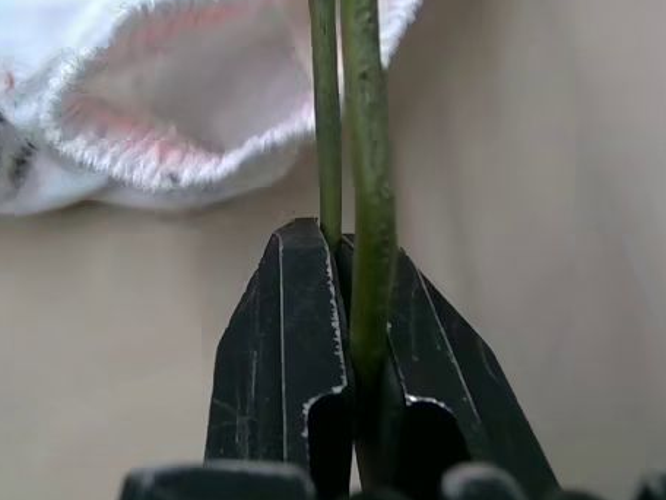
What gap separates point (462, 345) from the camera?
69 mm

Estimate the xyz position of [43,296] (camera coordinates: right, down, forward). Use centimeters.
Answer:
(-7.4, 1.2, 14.2)

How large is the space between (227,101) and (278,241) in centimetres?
6.3

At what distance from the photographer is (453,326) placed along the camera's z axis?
7.0cm

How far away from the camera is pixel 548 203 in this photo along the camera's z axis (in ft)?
0.50

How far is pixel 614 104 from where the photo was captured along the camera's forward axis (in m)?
0.15

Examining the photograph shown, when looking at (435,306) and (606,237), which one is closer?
(435,306)

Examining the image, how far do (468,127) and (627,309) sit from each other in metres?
0.06

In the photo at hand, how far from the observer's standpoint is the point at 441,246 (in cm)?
15.0

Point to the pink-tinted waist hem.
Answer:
(194,79)

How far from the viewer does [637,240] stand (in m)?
0.15

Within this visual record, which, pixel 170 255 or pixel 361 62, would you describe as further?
pixel 170 255

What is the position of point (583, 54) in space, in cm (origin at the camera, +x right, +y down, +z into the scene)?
(6.6, -5.2, 15.3)

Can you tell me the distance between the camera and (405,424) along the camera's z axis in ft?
0.21

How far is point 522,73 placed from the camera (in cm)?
15.2

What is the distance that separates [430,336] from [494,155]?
0.313 ft
